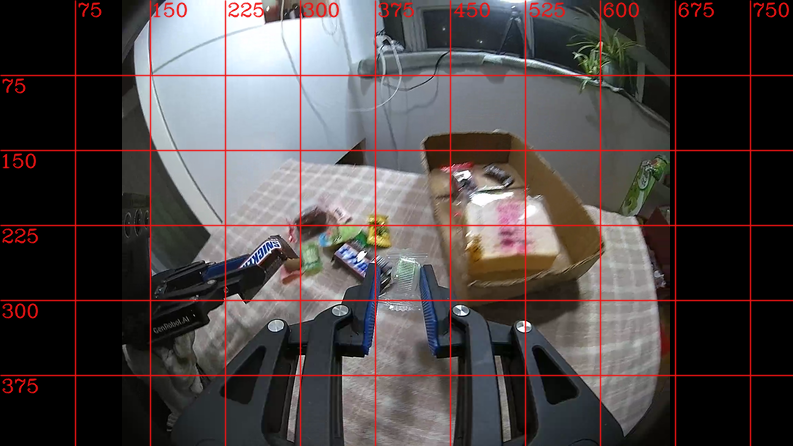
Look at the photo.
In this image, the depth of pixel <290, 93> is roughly 44.9 centimeters.
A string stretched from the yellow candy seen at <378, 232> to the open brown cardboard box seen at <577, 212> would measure 25.0 centimeters.
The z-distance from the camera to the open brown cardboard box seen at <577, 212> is 18.0 centimeters.
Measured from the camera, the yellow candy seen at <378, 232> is 26.4 centimeters away.
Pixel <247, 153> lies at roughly 39.4 centimeters from the camera.
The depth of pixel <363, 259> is 22.5 centimeters.
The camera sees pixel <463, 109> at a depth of 58.8 centimeters.
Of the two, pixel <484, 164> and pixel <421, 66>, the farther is pixel <421, 66>.
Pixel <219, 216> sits 35.4 centimeters from the camera.
